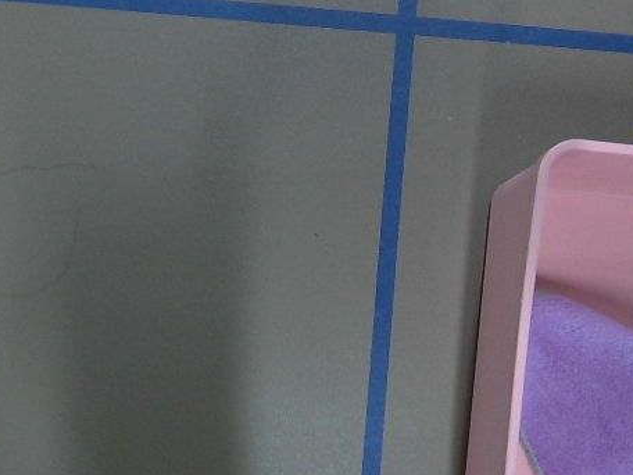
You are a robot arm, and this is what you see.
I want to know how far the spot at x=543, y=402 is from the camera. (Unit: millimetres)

That's 332 millimetres.

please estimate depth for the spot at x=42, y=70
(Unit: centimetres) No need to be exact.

It's about 35 centimetres away.

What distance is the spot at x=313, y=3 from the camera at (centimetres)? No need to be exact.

It's roughly 35 centimetres from the lens.

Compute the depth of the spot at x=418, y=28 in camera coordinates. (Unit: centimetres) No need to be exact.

It's about 35 centimetres away.

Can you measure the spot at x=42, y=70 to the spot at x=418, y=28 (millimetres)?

It comes to 203 millimetres.

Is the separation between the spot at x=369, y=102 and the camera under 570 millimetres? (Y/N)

Y

